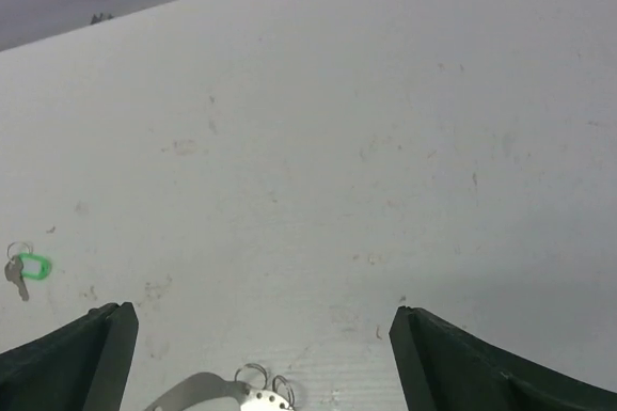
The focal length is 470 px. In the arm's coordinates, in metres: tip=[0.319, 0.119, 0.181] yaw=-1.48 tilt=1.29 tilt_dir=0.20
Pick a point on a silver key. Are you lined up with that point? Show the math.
Silver key: pixel (16, 264)
Going straight down, the gripper lands at: (366, 382)
Offset right in the image ≈ -0.341 m
Offset up in the image ≈ 0.132 m
Image right, in the arm's axes = (cos(yaw), sin(yaw)) = (cos(-1.48), sin(-1.48)) = (0.091, -0.996)
Image up, in the arm's axes = (-sin(yaw), cos(yaw)) = (0.996, 0.091)
Move = offset right × image right + offset up × image up = -0.341 × (0.091, -0.996) + 0.132 × (0.996, 0.091) = (0.100, 0.352) m
New position = tip + move = (0.319, 0.119) + (0.100, 0.352) = (0.419, 0.471) m
Distance to move = √(0.100² + 0.352²) = 0.366 m
Lined up (within 0.02 m)? 0.366 ≥ 0.02, so no
